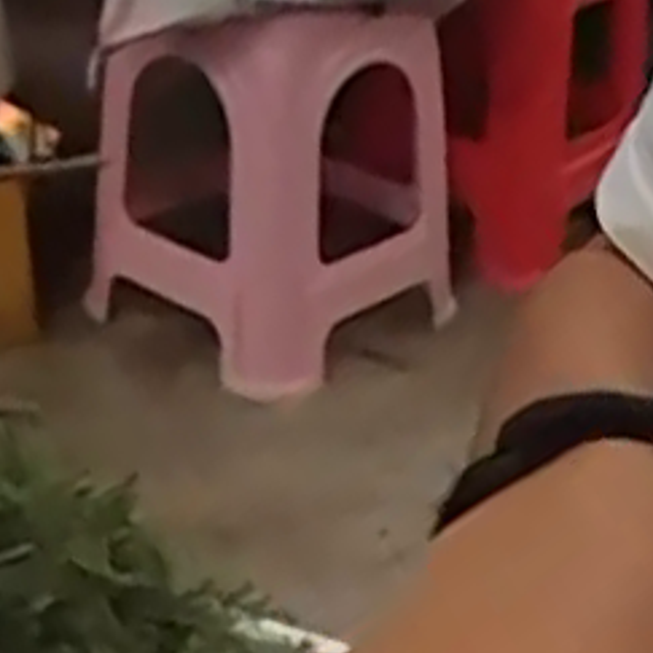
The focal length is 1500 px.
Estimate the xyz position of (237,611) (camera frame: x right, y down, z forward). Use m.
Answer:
(-0.056, 0.180, 0.942)

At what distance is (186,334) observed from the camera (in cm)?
205.9

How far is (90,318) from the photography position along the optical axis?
212.6cm

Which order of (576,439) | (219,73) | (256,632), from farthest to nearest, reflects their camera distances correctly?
(219,73), (256,632), (576,439)

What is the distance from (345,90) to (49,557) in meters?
1.17

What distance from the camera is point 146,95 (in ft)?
6.91

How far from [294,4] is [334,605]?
69.6 centimetres

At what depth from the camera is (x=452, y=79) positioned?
1968 mm

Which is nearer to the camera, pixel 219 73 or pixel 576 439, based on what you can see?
pixel 576 439

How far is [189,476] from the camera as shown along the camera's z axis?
69.55 inches

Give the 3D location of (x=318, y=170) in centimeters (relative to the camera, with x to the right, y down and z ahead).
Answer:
(-1.0, -19.4, 187.5)

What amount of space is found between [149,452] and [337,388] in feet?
0.95

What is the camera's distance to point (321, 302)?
1.91m

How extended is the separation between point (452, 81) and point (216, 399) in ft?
1.72

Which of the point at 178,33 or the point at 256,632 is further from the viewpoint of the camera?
the point at 178,33

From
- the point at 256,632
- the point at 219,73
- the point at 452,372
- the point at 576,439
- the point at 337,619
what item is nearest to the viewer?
the point at 576,439

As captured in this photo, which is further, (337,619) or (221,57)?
(221,57)

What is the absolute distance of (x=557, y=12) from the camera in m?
2.02

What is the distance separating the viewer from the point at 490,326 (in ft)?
6.79

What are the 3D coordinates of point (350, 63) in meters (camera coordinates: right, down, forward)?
(0.030, -0.319, 1.830)

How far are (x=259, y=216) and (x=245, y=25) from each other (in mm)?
236

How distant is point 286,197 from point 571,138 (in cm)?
52.3

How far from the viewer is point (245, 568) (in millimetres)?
1620
